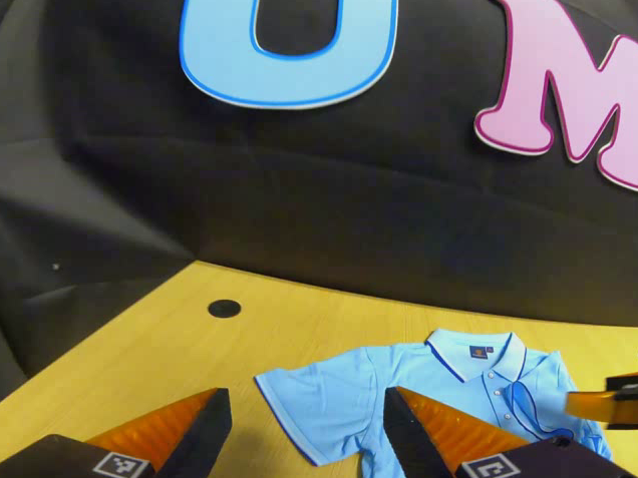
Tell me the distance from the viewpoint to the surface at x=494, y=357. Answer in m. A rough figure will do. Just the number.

0.41

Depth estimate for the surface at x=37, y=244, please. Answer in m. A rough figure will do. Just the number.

0.44

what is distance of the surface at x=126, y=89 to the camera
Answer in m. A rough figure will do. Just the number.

0.38

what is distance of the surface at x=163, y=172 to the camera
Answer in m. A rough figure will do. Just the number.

0.45

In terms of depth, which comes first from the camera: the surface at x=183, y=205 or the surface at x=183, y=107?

surface at x=183, y=107

